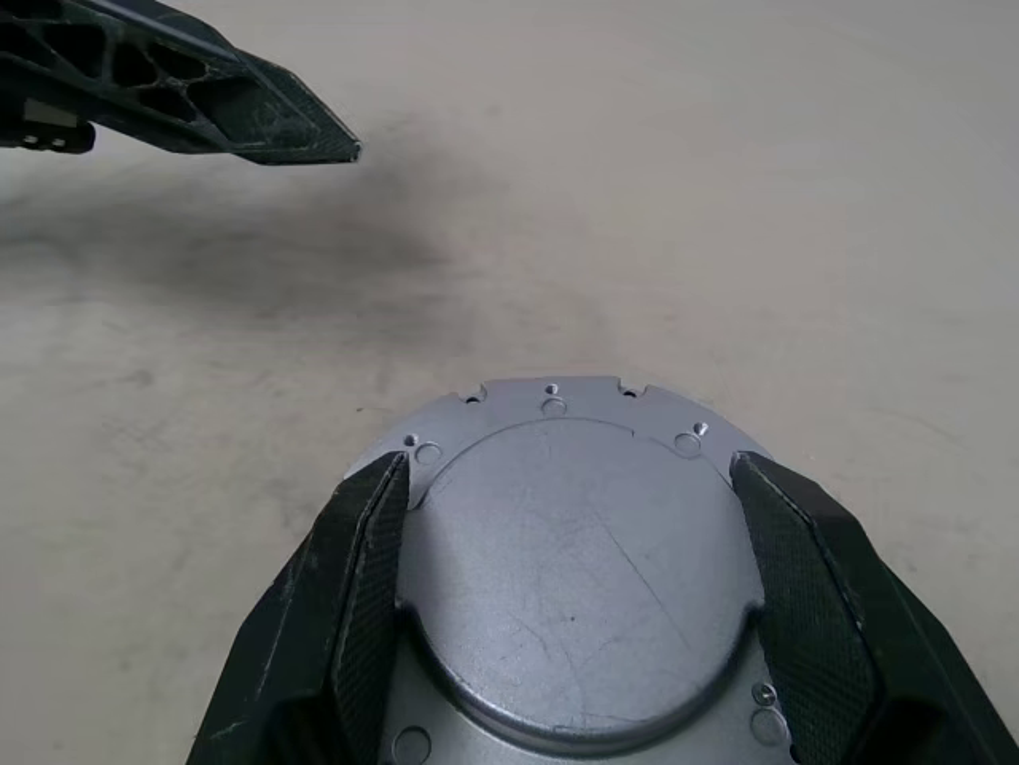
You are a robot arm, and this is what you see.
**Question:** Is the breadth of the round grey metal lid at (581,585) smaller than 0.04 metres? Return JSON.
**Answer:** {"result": false}

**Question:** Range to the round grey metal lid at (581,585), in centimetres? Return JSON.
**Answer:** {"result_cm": 9.1}

